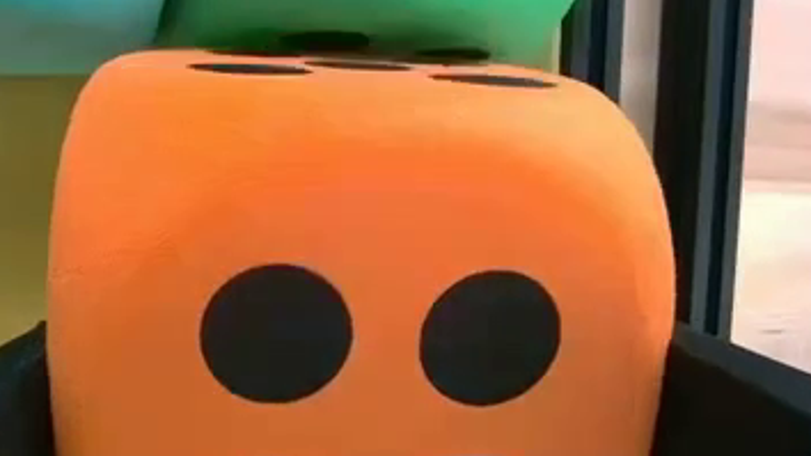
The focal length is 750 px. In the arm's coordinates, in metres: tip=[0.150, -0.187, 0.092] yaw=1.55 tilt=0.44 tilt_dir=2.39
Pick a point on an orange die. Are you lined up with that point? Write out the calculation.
Orange die: at (351, 342)
Spot straight below the gripper: (373, 362)
Error right in the image ≈ -0.009 m
Error up in the image ≈ 0.006 m
Image right, in the arm's axes = (cos(yaw), sin(yaw)) = (cos(1.55), sin(1.55)) = (0.021, 1.000)
Image up, in the arm's axes = (-sin(yaw), cos(yaw)) = (-1.000, 0.021)
Move = error right × image right + error up × image up = -0.009 × (0.021, 1.000) + 0.006 × (-1.000, 0.021) = (-0.006, -0.009) m
New position = tip + move = (0.150, -0.187) + (-0.006, -0.009) = (0.144, -0.196) m
Distance to move = √((-0.006)² + (-0.009)²) = 0.011 m
Lined up (within 0.02 m)? 0.011 < 0.02, so yes
